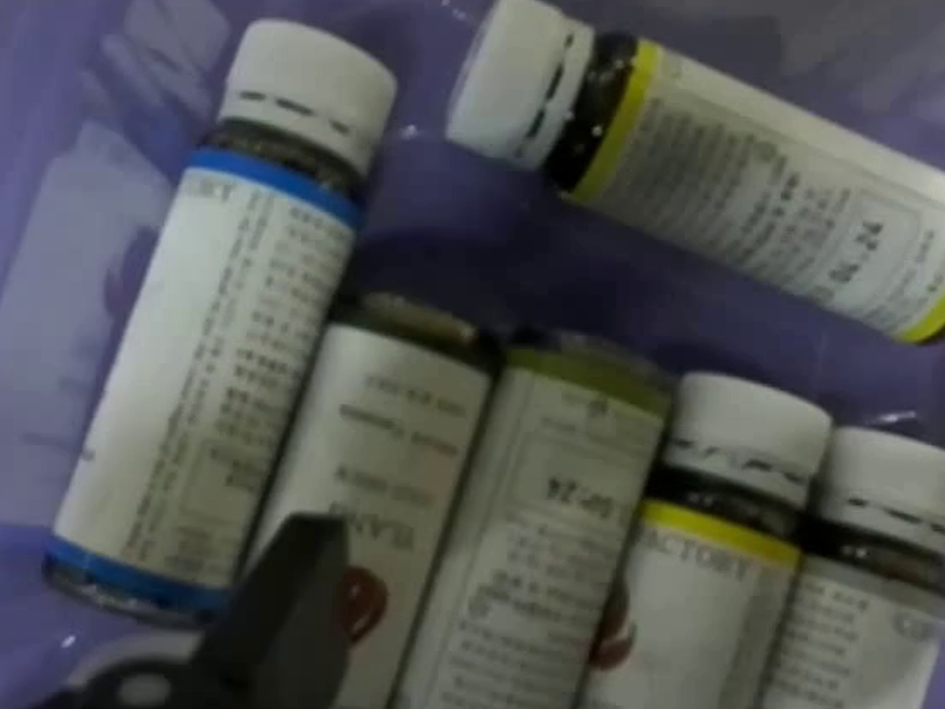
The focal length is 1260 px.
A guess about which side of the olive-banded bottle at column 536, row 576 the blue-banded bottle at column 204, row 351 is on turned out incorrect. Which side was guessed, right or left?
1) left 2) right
2) right
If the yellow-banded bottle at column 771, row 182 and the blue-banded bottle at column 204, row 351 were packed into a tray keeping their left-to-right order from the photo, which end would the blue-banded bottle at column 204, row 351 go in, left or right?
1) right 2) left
2) left
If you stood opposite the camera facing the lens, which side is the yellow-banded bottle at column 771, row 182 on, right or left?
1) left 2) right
1) left
